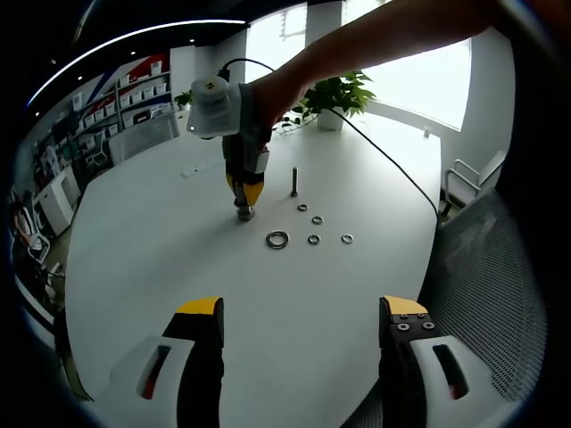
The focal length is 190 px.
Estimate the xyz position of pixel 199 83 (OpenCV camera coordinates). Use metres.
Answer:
(-0.101, -0.141, 0.141)

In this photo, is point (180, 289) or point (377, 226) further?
point (377, 226)

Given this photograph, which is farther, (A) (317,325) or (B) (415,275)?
(B) (415,275)

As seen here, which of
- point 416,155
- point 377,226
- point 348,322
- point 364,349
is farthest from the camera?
point 416,155

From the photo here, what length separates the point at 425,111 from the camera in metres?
1.779

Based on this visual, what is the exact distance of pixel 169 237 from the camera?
0.918ft

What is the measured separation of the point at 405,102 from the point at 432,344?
2.847 meters

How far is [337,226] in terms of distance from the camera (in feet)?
1.042

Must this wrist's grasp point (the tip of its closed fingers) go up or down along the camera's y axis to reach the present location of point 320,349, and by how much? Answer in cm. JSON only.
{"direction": "down", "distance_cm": 8.2}

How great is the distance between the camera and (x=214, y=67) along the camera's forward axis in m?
3.382

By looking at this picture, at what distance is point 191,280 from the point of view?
0.222m

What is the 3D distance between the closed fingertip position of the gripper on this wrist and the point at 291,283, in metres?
0.120

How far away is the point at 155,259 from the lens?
241 mm

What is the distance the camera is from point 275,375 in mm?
142

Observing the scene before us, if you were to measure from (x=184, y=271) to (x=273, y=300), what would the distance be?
0.137 meters

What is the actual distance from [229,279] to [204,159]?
18.23 inches

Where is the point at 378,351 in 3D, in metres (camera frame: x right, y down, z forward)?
(0.094, 0.151, 0.159)

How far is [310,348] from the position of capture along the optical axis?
0.168 m

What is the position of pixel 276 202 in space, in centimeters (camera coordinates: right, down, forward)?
(-3.8, -3.0, 36.6)

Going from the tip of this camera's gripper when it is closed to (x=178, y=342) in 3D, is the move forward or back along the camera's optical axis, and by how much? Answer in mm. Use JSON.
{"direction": "back", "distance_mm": 58}

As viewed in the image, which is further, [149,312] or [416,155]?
[416,155]

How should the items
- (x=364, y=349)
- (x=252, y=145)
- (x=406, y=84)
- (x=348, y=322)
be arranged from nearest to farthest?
(x=364, y=349), (x=348, y=322), (x=252, y=145), (x=406, y=84)

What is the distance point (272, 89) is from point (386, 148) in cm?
68.0

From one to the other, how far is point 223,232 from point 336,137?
0.666 m

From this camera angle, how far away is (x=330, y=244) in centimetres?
28.6

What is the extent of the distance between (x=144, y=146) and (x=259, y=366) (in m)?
1.073

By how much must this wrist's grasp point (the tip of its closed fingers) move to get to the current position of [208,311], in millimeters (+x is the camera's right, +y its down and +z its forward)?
(-52, -7, -29)
